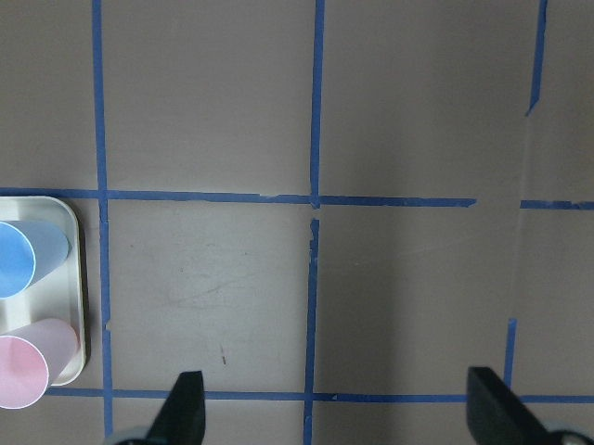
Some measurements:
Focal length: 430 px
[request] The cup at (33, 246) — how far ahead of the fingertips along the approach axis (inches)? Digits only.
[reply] 9.9
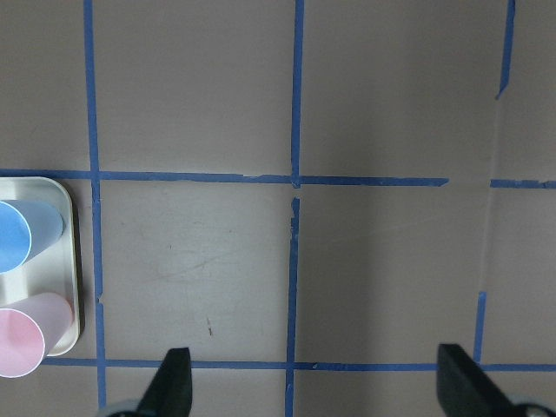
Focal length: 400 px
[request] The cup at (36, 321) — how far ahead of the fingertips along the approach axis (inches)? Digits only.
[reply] 9.7
